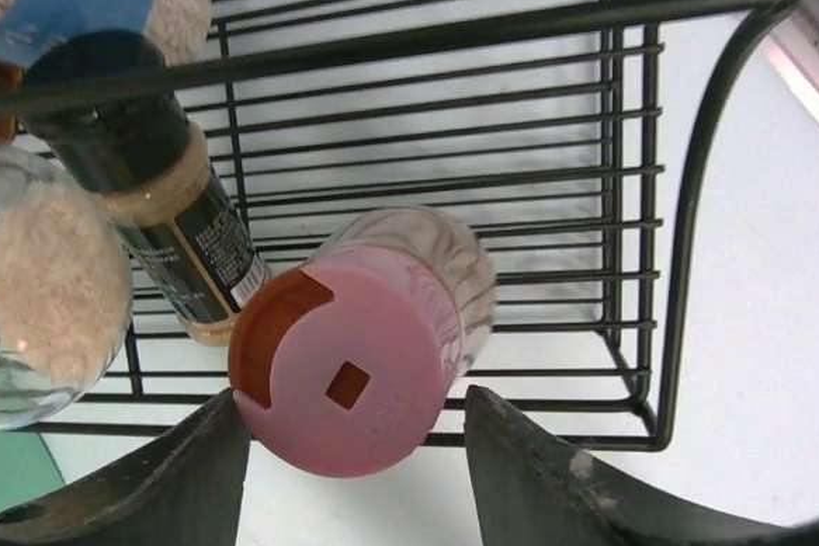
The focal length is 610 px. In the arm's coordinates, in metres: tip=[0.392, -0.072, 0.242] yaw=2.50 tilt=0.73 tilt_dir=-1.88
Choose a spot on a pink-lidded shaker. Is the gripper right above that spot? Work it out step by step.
Pink-lidded shaker: at (349, 374)
Spot straight below the gripper: (356, 396)
Offset right in the image ≈ 0.005 m
Offset up in the image ≈ 0.013 m
Image right, in the arm's axes = (cos(yaw), sin(yaw)) = (cos(2.50), sin(2.50)) = (-0.801, 0.598)
Image up, in the arm's axes = (-sin(yaw), cos(yaw)) = (-0.598, -0.801)
Move = offset right * image right + offset up * image up = 0.005 * (-0.801, 0.598) + 0.013 * (-0.598, -0.801) = (-0.012, -0.007) m
New position = tip + move = (0.392, -0.072) + (-0.012, -0.007) = (0.380, -0.079) m
Distance to move = sqrt((-0.012)^2 + (-0.007)^2) = 0.014 m
Lined up (within 0.02 m)? 0.014 < 0.02, so yes
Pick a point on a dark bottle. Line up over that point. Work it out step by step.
Dark bottle: at (166, 212)
Spot straight below the gripper: (356, 396)
Offset right in the image ≈ -0.065 m
Offset up in the image ≈ 0.045 m
Image right, in the arm's axes = (cos(yaw), sin(yaw)) = (cos(2.50), sin(2.50)) = (-0.801, 0.598)
Image up, in the arm's axes = (-sin(yaw), cos(yaw)) = (-0.598, -0.801)
Move = offset right * image right + offset up * image up = -0.065 * (-0.801, 0.598) + 0.045 * (-0.598, -0.801) = (0.025, -0.075) m
New position = tip + move = (0.392, -0.072) + (0.025, -0.075) = (0.417, -0.147) m
Distance to move = sqrt(0.025^2 + (-0.075)^2) = 0.079 m
Already lined up (within 0.02 m)? 0.079 >= 0.02, so no
